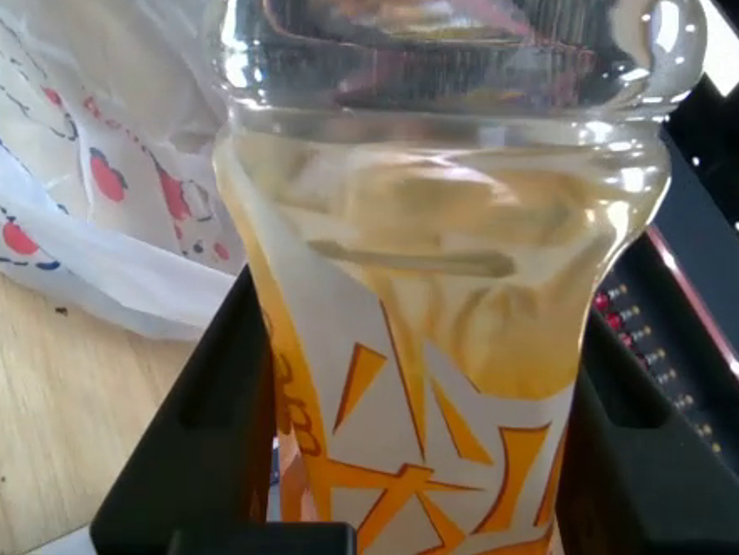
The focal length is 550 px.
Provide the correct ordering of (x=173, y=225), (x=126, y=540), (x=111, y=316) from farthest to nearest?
(x=173, y=225) > (x=111, y=316) > (x=126, y=540)

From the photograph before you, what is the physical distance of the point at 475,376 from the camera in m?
0.080

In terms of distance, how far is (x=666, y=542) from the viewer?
0.208 ft

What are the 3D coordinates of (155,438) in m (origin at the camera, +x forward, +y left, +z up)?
(0.075, 0.030, -0.022)

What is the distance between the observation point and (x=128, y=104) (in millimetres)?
388

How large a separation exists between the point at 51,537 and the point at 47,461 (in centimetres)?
2.7

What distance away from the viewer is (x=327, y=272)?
0.256 ft

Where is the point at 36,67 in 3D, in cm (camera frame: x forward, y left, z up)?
(30.7, 18.9, 11.9)

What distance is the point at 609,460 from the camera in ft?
0.246

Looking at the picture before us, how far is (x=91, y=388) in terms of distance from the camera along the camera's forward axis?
0.757 ft

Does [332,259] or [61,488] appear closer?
[332,259]

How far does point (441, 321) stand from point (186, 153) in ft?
1.333

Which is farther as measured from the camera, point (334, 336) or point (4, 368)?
point (4, 368)

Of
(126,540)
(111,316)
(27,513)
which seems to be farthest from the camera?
(111,316)

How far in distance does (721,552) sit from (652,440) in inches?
0.66

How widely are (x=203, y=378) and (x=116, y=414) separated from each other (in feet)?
0.585

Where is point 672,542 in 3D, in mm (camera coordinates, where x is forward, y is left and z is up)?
(63, -35, -31)

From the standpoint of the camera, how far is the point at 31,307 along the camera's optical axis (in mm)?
222

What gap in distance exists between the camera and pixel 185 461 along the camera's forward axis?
7.1cm

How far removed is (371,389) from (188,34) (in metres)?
0.413

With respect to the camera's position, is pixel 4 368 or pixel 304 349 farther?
pixel 4 368

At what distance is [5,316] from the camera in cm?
20.9

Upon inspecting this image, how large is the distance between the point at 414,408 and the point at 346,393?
1.1 centimetres
